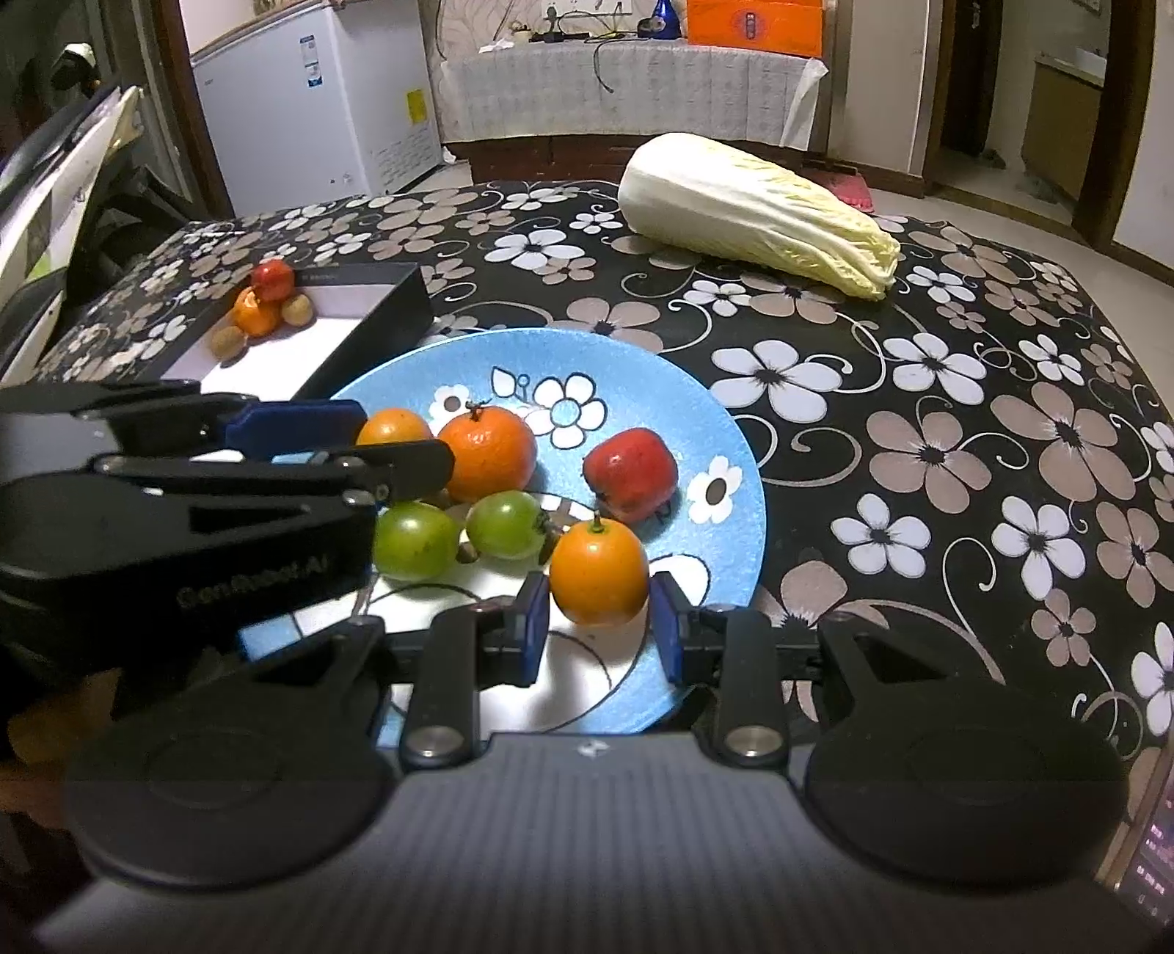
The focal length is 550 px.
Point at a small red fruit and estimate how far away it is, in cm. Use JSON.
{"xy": [629, 472], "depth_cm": 19.7}
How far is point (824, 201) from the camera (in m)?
0.314
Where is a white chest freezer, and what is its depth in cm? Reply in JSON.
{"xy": [315, 97], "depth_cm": 139.9}
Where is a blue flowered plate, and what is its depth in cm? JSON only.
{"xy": [580, 389], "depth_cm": 25.8}
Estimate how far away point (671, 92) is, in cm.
139.1
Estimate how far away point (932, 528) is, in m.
0.207
